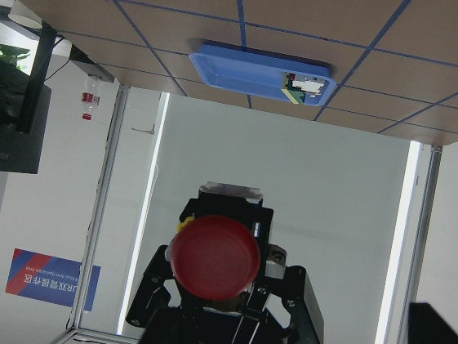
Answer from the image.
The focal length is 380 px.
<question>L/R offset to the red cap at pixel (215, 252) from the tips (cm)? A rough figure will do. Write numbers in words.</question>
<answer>left three centimetres</answer>
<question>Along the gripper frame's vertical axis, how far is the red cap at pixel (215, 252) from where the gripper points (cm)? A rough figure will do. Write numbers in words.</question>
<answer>up three centimetres</answer>
